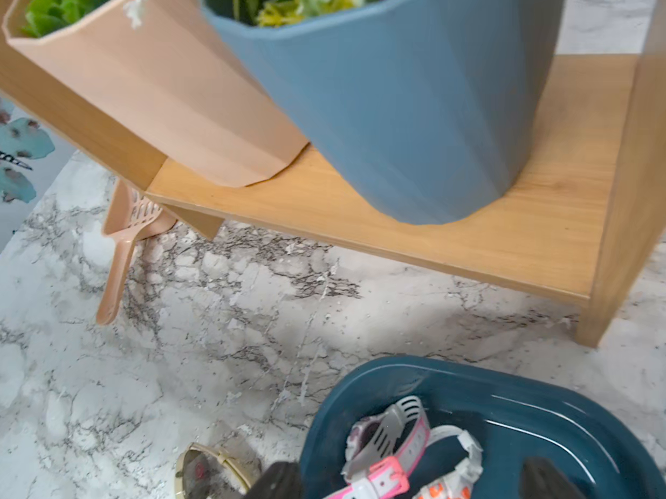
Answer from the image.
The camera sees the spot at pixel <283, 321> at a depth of 31.4 cm.
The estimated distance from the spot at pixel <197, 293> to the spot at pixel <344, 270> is 15.5 cm.
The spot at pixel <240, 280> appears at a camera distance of 35.8 cm.
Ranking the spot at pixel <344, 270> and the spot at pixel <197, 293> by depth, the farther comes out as the spot at pixel <197, 293>.
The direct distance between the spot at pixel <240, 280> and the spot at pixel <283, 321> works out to 6.9 cm.
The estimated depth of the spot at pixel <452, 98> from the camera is 11.6 cm.
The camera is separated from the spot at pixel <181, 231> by 43.1 cm.
